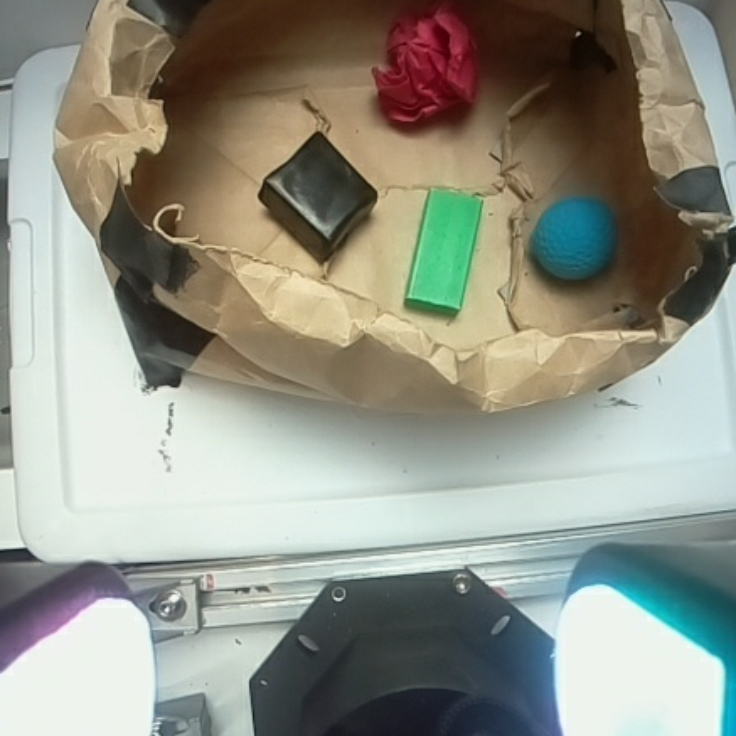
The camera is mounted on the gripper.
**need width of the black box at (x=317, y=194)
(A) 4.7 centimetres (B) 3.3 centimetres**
(A) 4.7 centimetres

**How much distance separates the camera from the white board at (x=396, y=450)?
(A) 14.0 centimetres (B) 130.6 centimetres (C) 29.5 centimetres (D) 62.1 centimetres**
(C) 29.5 centimetres

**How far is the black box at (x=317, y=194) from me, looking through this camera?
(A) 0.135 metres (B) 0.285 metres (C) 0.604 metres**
(B) 0.285 metres

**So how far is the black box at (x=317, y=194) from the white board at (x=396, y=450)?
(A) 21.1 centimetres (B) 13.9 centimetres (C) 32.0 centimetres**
(B) 13.9 centimetres

